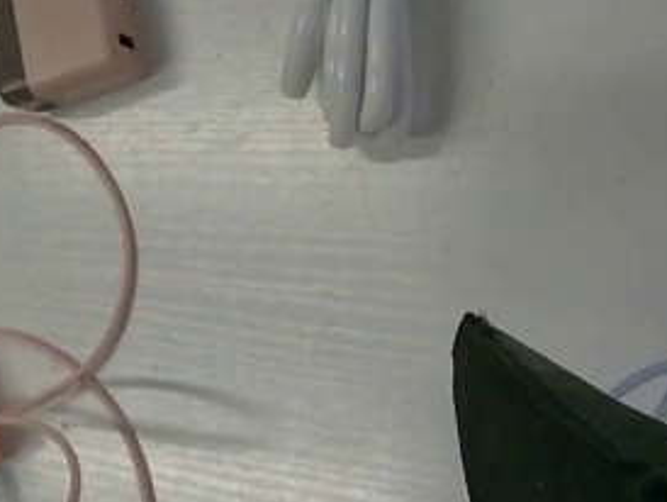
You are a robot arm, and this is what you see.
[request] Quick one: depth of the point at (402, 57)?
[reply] I'd say 26.1cm.
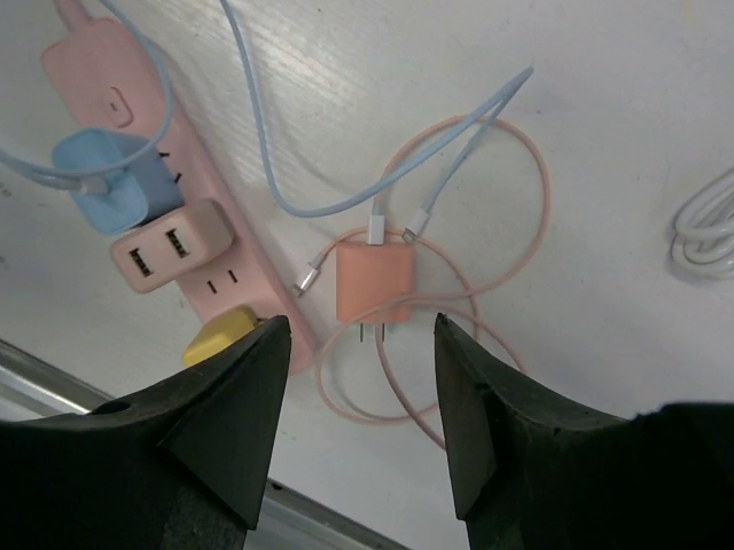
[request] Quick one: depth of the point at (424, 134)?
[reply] I'd say 25.3cm.
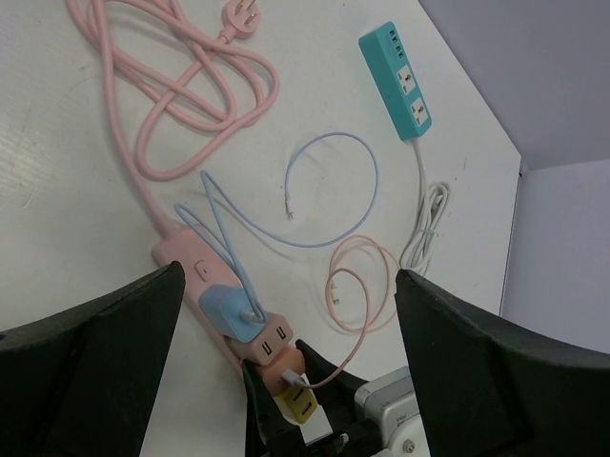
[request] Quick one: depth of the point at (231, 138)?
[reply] I'd say 37.1cm.
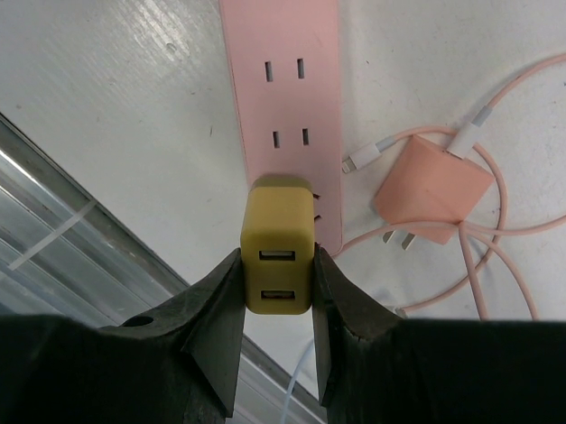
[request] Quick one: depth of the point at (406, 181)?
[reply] I'd say 17.0cm.
